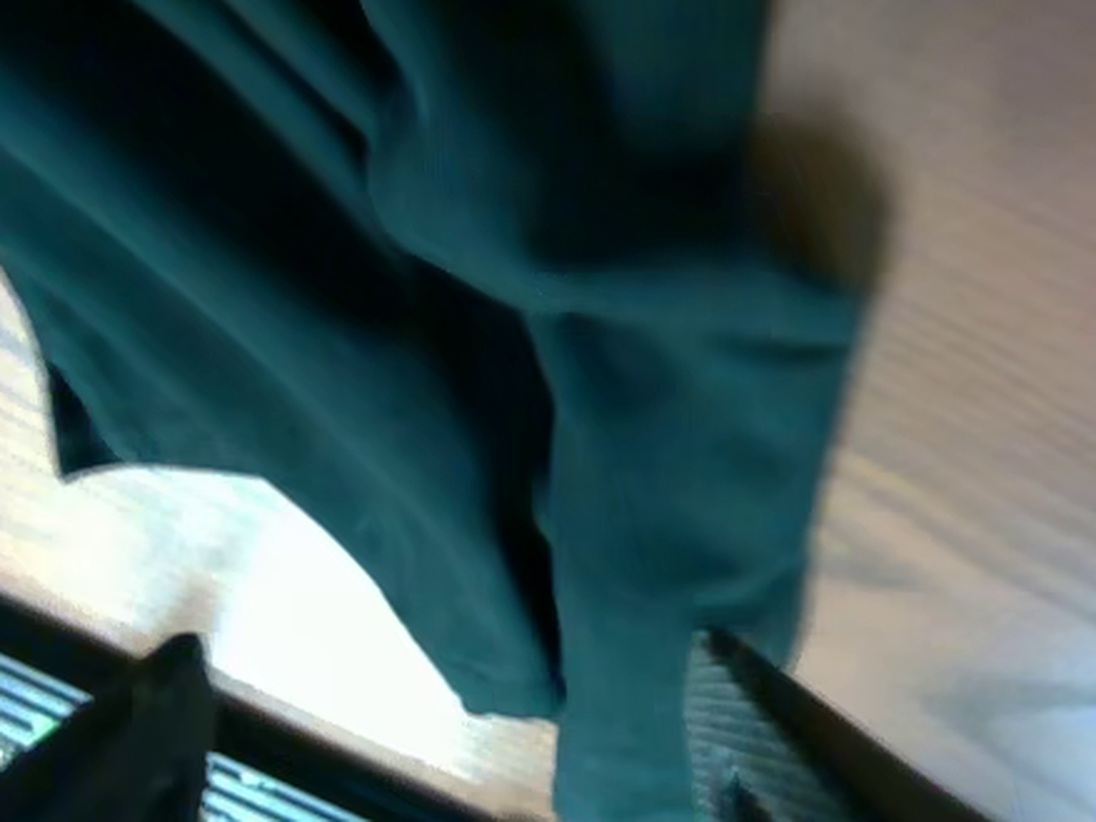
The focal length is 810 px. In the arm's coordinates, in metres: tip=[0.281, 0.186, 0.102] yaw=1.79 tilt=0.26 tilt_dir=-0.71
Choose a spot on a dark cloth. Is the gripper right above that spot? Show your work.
Dark cloth: pixel (343, 186)
Where the gripper would land: (542, 320)
Gap right in the image ≈ -0.046 m
Gap up in the image ≈ 0.023 m
Image right, in the arm's axes = (cos(yaw), sin(yaw)) = (cos(1.79), sin(1.79)) = (-0.217, 0.976)
Image up, in the arm's axes = (-sin(yaw), cos(yaw)) = (-0.976, -0.217)
Move = gap right · image right + gap up · image up = -0.046 · (-0.217, 0.976) + 0.023 · (-0.976, -0.217) = (-0.012, -0.050) m
New position = tip + move = (0.281, 0.186) + (-0.012, -0.050) = (0.269, 0.136) m
Length of the move = √((-0.012)² + (-0.050)²) = 0.051 m
Lined up (within 0.02 m)? 0.051 ≥ 0.02, so no
